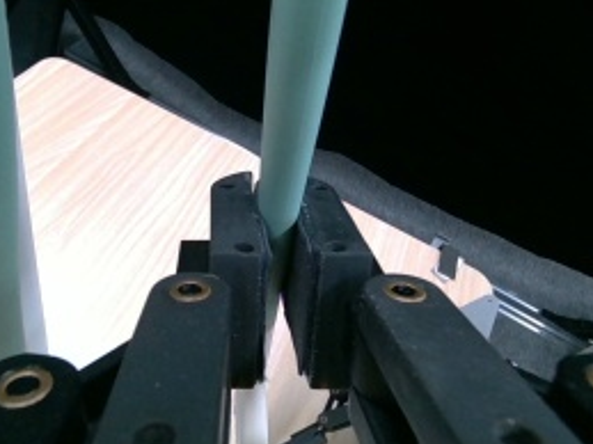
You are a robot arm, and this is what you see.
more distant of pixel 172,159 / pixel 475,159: pixel 475,159
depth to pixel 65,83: 561 mm
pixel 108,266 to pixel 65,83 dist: 262 mm
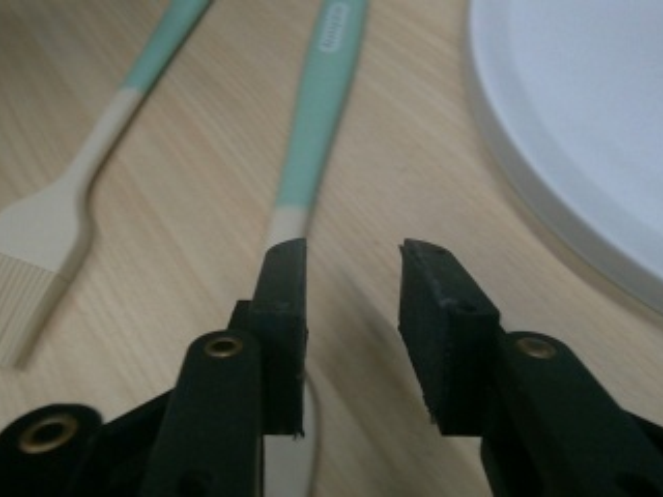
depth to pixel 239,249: 135 mm
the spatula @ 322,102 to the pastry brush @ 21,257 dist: 105 mm
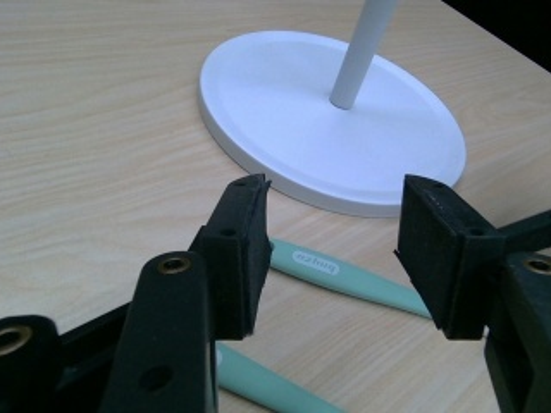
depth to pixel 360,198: 216 mm
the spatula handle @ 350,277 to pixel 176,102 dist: 164 mm
